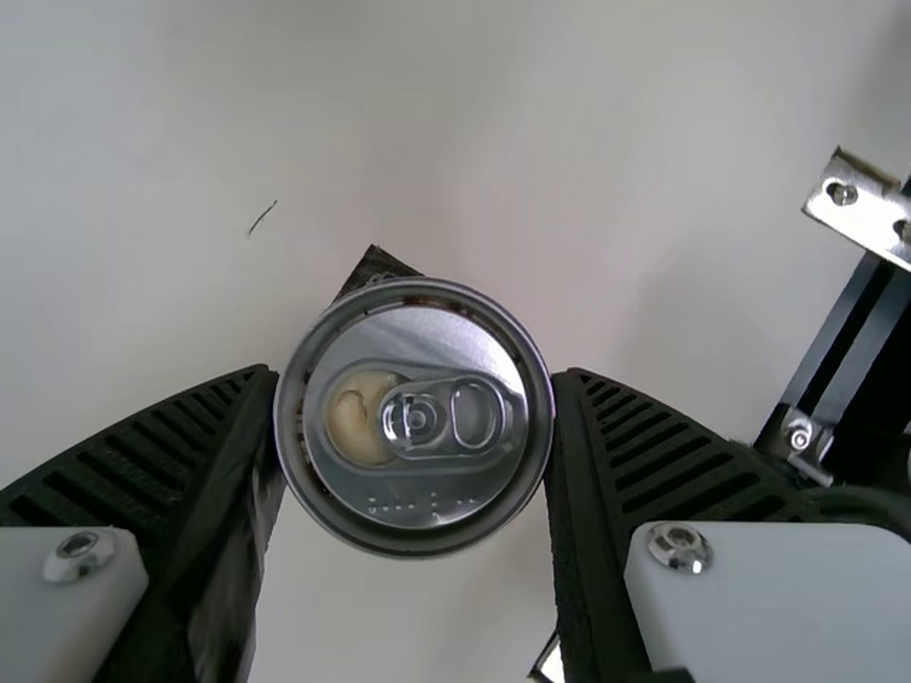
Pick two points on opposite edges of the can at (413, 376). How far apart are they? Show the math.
Real size ≈ 5.6 cm
Edge pixels: (413, 278), (413, 557)
Apparent size = 557 - 278 = 279 px
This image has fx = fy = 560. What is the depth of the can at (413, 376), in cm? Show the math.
Distance from the camera = focal length * real size / apparent size = 560 * 5.6 / 279 = 11.2 cm
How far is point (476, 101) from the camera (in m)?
0.29
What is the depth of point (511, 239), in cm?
28.6
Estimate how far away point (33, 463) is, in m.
0.29
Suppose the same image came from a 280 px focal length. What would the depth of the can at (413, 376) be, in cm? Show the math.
Distance from the camera = focal length * real size / apparent size = 280 * 5.6 / 279 = 5.6 cm
